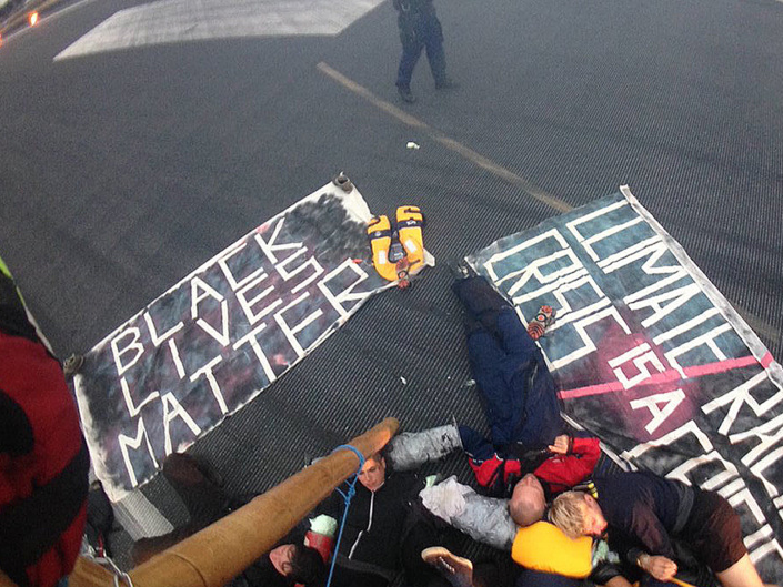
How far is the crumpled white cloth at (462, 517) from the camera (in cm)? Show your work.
Opposite edges: (421, 490), (515, 535)
Real size ≈ 33.9 cm
Size in pixels = √((515 − 421)² + (535 − 490)²) = 104 px
Focal length ≈ 510 px
Depth = focal length × real size / size in pixels = 510 × 33.9 / 104 = 166.2 cm
